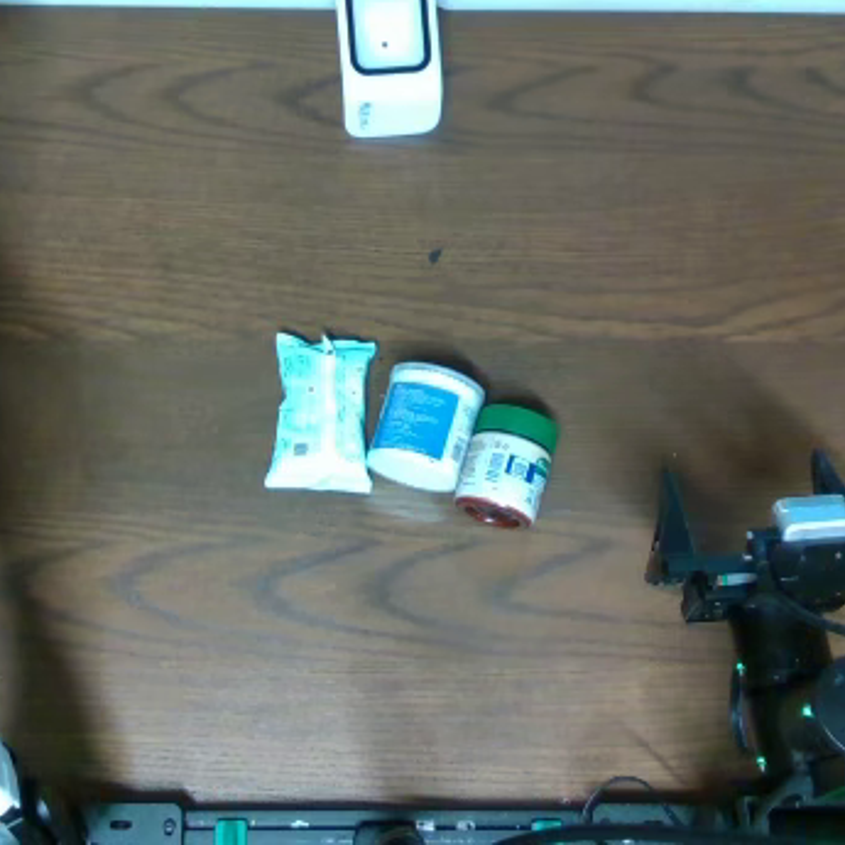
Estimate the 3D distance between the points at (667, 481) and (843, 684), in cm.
18.7
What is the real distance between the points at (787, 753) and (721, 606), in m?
0.098
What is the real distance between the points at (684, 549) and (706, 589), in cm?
2.7
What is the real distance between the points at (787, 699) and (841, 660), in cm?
4.7
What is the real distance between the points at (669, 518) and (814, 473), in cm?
11.4
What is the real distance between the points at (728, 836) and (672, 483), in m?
0.224
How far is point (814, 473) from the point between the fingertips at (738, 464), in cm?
5.0
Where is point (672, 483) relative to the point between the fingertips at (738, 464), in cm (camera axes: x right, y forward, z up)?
-5.0, -1.5, -1.2
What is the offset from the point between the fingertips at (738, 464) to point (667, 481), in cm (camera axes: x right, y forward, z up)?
-5.2, -1.2, -1.1
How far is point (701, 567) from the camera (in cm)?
70.1
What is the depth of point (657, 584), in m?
0.737
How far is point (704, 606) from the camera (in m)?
0.716
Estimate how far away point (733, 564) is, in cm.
70.0
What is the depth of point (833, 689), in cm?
59.9
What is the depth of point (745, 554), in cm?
70.2
